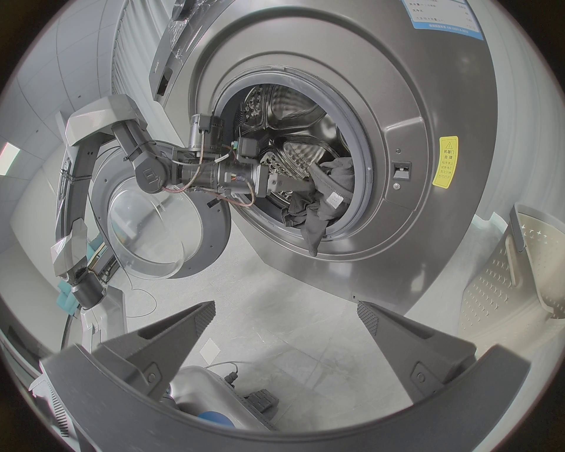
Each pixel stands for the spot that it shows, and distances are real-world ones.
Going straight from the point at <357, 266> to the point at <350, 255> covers 35 mm.
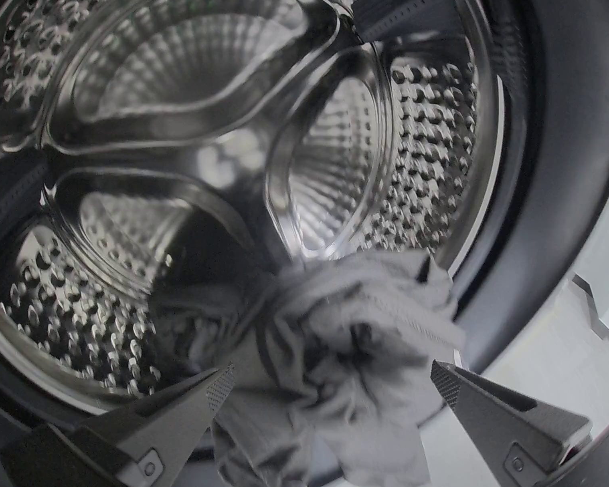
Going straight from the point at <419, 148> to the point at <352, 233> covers 197 mm.
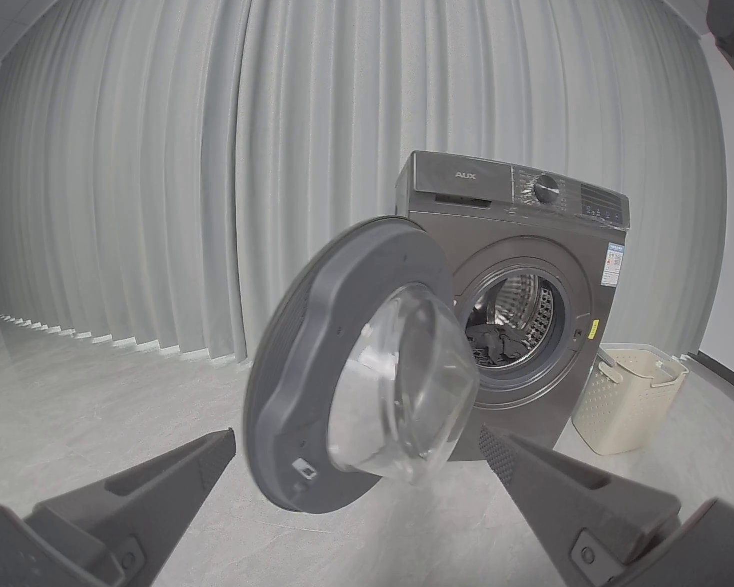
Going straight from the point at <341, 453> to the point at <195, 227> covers 1134 mm.
